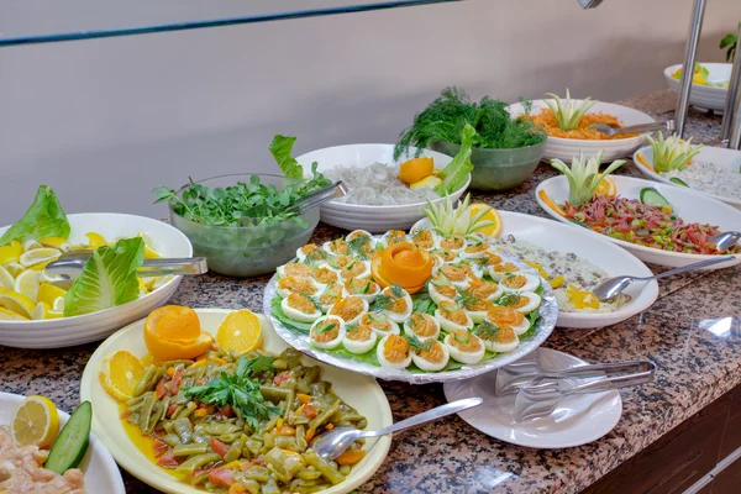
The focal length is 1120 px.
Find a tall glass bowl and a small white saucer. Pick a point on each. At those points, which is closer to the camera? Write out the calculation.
Tall glass bowl: pixel (247, 237), depth ≈ 152.8 cm
Small white saucer: pixel (542, 430), depth ≈ 127.3 cm
Comparison: 127.3 < 152.8
Answer: small white saucer
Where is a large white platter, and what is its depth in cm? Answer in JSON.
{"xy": [421, 377], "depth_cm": 127.9}
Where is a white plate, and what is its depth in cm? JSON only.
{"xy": [586, 251], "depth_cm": 167.6}
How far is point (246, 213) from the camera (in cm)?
157.3
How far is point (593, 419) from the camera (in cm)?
128.7
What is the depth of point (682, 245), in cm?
168.6
